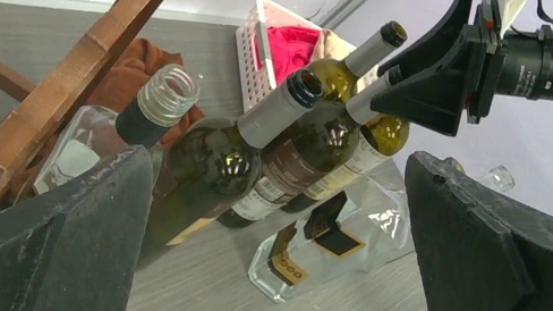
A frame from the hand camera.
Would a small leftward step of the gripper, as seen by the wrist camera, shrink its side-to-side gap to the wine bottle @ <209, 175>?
yes
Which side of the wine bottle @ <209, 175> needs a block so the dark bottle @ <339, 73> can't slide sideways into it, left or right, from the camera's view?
right
